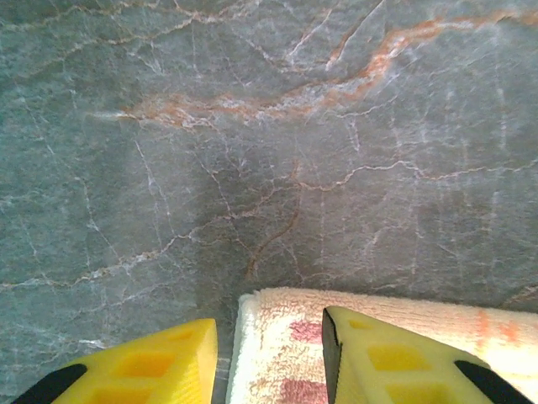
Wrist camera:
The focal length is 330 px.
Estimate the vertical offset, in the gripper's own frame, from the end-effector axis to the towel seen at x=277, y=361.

For the arm to point straight at the towel seen at x=277, y=361, its up/down shift in the gripper's own frame is 3.1 centimetres down.

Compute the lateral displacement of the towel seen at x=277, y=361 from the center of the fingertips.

The TCP must translate sideways to align with the towel seen at x=277, y=361, by 0.3 centimetres to the right.

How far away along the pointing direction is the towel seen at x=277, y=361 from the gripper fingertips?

In the gripper's forward direction, the gap from the tips to the towel seen at x=277, y=361 measures 1.2 centimetres.

